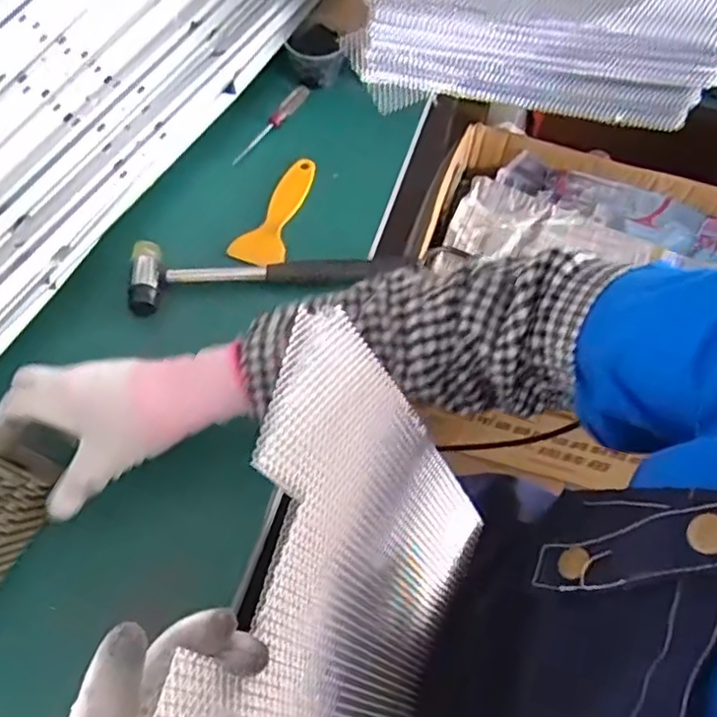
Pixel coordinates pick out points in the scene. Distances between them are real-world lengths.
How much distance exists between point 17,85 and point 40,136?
0.041m

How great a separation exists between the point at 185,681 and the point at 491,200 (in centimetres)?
68.6

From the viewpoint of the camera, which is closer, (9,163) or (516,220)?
(9,163)

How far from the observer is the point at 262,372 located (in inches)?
16.18

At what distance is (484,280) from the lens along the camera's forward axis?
410 mm

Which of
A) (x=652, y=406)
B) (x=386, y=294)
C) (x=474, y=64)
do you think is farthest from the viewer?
(x=474, y=64)

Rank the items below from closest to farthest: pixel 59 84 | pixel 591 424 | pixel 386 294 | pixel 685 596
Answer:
pixel 685 596
pixel 591 424
pixel 386 294
pixel 59 84

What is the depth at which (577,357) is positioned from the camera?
1.193ft

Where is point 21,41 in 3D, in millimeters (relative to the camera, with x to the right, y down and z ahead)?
(-271, -255, 528)

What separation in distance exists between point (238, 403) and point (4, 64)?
1.126 feet

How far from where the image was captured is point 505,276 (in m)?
0.422

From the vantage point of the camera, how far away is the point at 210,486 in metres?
0.500

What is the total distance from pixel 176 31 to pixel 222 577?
1.576ft

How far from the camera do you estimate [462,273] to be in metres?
0.424

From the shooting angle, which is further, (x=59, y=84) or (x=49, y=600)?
(x=59, y=84)

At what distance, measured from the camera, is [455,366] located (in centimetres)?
42.7

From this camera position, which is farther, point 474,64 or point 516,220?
point 516,220

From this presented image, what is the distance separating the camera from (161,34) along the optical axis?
1.934 ft

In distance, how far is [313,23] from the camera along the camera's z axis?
0.679m

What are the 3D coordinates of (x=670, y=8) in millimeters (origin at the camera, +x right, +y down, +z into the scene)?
(276, -310, 581)

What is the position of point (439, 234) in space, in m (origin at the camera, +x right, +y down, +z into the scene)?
(0.101, -0.154, 0.817)

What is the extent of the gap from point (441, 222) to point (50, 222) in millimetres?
473

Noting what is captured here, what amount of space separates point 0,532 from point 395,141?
503 millimetres
